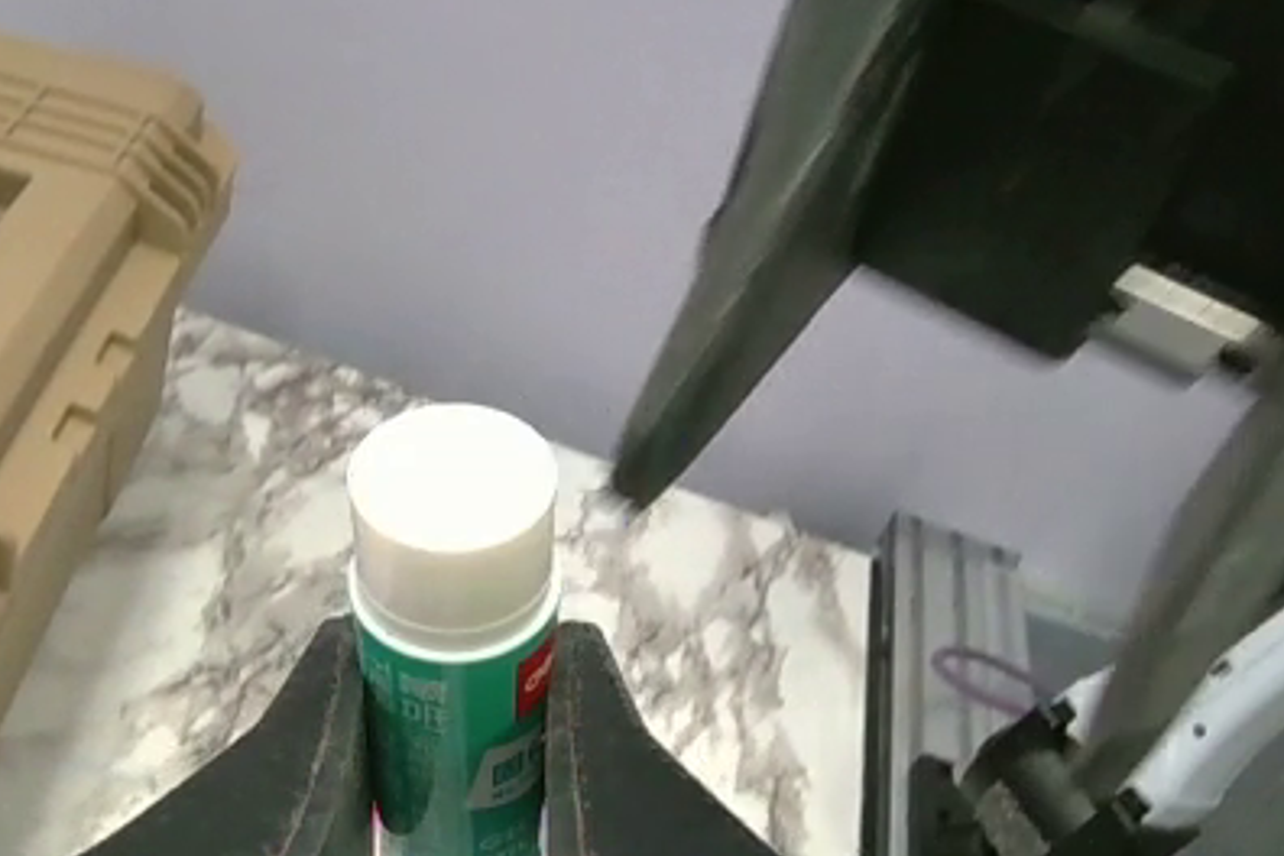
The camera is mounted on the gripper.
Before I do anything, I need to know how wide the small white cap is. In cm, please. about 1.6cm
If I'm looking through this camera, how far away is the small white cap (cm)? about 10.7cm
